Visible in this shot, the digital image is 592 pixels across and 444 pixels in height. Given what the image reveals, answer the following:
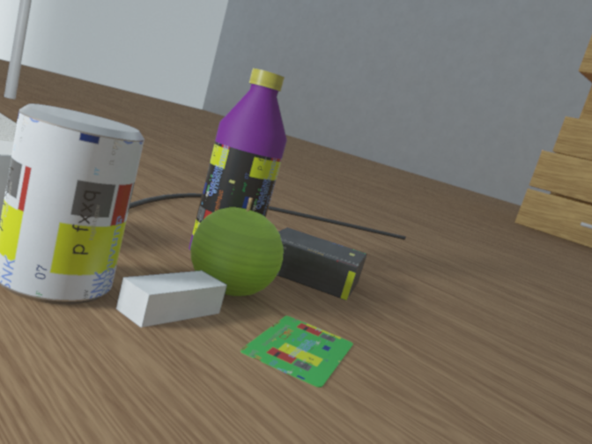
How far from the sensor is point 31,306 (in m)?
0.30

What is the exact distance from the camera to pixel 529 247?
131.7cm

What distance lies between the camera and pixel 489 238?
126.9cm

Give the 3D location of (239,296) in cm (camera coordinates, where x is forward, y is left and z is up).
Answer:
(41.3, 4.5, -5.9)

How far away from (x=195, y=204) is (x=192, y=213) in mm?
58

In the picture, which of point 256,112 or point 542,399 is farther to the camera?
point 256,112

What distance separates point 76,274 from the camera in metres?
0.31

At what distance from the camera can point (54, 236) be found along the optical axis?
0.965 feet

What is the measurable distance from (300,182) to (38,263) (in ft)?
3.43

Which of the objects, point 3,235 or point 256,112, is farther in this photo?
point 256,112

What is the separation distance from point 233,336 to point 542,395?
0.759 ft

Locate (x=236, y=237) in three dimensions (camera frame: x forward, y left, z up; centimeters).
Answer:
(37.8, 4.3, -1.1)

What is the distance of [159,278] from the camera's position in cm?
33.9

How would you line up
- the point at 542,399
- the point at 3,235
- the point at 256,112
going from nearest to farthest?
1. the point at 3,235
2. the point at 542,399
3. the point at 256,112

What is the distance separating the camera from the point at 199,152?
1358mm

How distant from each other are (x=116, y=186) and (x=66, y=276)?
61mm

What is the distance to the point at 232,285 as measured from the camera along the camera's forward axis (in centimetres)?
38.5
